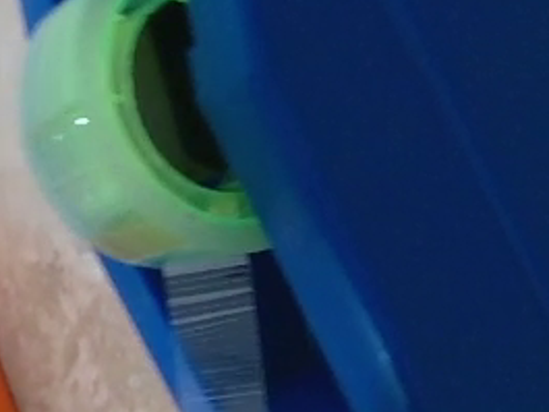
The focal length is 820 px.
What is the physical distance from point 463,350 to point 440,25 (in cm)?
4.0

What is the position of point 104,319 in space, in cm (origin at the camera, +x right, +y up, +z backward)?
(-5.4, -3.6, -25.4)

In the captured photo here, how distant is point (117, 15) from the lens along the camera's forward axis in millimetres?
96

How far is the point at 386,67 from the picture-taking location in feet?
0.334

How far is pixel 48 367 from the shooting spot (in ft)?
0.946

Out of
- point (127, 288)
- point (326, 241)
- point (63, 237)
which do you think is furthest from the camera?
point (63, 237)

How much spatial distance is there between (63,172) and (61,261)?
0.181m

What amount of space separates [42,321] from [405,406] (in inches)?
8.51

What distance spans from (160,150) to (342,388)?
0.037 meters

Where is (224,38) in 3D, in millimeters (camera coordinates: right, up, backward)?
(-6, 19, -94)

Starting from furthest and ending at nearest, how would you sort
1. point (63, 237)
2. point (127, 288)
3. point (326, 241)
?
1. point (63, 237)
2. point (127, 288)
3. point (326, 241)

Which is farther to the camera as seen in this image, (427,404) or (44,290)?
(44,290)

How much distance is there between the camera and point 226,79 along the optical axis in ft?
0.310

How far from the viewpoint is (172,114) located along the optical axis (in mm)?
99

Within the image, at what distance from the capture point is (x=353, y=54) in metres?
0.099

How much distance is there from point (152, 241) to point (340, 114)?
0.089 feet

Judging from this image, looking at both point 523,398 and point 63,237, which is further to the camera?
point 63,237

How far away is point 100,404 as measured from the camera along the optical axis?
261mm

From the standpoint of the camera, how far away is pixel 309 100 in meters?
0.095

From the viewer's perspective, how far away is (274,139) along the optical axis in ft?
0.306

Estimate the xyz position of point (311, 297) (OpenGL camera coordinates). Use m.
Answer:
(0.004, -0.011, -0.099)

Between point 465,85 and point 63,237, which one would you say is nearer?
point 465,85
